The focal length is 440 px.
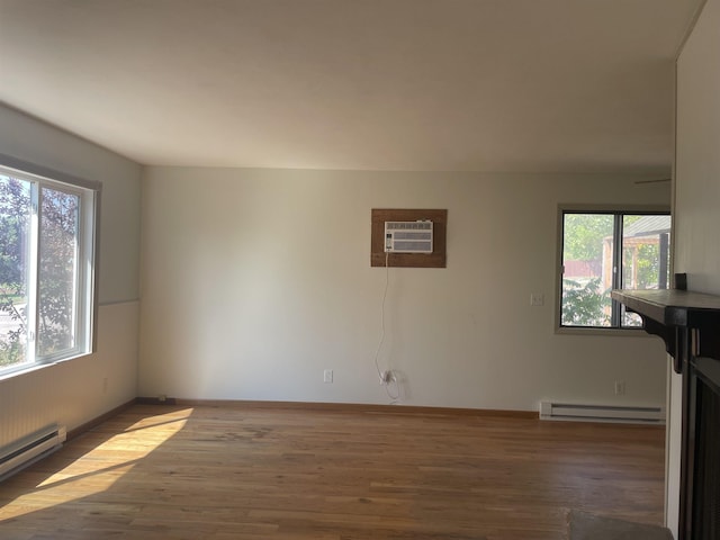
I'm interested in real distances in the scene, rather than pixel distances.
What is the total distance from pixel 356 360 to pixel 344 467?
4.28 ft

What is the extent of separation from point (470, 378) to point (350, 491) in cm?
186

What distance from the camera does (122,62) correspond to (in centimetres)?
204

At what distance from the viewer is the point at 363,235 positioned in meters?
4.21

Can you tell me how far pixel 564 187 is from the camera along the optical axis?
4.11 metres

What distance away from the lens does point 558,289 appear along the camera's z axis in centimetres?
411

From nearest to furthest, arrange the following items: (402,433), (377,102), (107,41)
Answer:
(107,41), (377,102), (402,433)

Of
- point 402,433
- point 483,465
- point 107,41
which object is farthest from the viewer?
point 402,433

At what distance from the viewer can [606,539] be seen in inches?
77.2

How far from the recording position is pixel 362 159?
3.78 metres

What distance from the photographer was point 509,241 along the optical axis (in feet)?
13.6

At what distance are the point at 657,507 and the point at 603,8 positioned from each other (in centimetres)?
272

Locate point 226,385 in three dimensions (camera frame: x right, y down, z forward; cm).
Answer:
(-131, 113, 427)

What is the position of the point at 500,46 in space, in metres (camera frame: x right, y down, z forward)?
(0.59, -0.93, 1.82)

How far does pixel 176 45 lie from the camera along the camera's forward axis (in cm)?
187

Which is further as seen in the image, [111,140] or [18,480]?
[111,140]

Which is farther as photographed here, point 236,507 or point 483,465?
point 483,465

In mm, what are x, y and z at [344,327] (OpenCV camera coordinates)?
(-147, 562, 4219)

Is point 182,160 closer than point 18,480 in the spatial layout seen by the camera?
No

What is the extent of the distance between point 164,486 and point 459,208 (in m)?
3.26

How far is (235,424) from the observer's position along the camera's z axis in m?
3.77

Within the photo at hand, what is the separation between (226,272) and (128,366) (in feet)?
4.17

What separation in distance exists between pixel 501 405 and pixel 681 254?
2.74 metres
